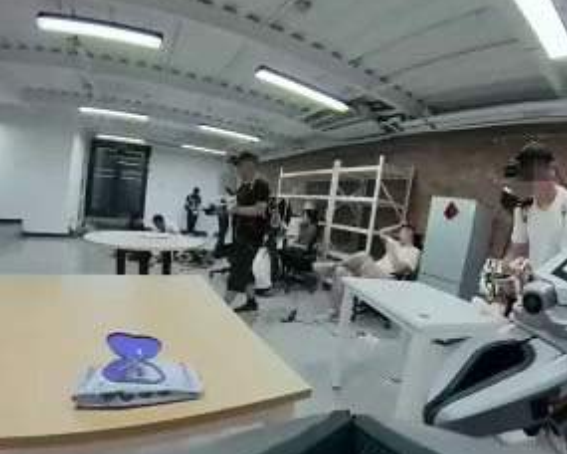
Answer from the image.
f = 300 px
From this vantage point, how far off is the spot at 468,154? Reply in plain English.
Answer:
3.31 m.
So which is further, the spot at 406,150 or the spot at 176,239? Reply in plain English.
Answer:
The spot at 406,150, by depth.
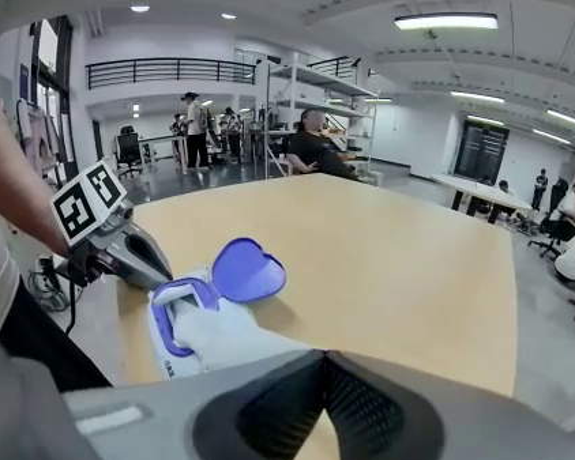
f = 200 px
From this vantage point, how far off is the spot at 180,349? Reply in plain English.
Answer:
0.17 m.
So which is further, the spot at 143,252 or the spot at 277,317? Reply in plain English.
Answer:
The spot at 143,252, by depth.
